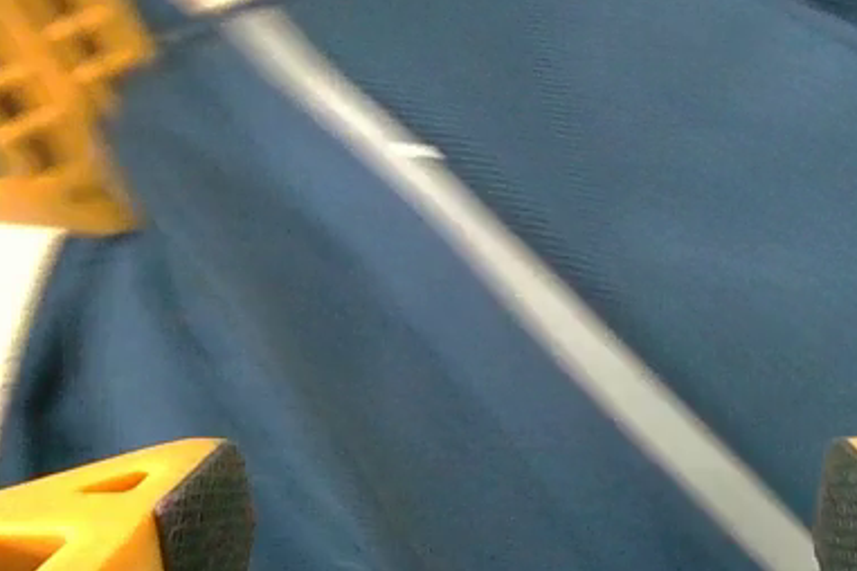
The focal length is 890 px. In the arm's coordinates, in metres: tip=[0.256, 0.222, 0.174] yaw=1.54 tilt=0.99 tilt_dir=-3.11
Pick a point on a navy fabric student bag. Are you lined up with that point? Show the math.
Navy fabric student bag: pixel (500, 167)
Where the gripper would land if lowered vertically: (577, 550)
Error right in the image: about -0.014 m
Error up in the image: about 0.077 m
Image right, in the arm's axes = (cos(yaw), sin(yaw)) = (cos(1.54), sin(1.54)) = (0.031, 1.000)
Image up, in the arm's axes = (-sin(yaw), cos(yaw)) = (-1.000, 0.031)
Move = error right * image right + error up * image up = -0.014 * (0.031, 1.000) + 0.077 * (-1.000, 0.031) = (-0.077, -0.012) m
Goal = tip + move = (0.256, 0.222) + (-0.077, -0.012) = (0.179, 0.210) m
Distance to move = sqrt((-0.077)^2 + (-0.012)^2) = 0.078 m
Lined up (within 0.02 m)? 0.078 >= 0.02, so no
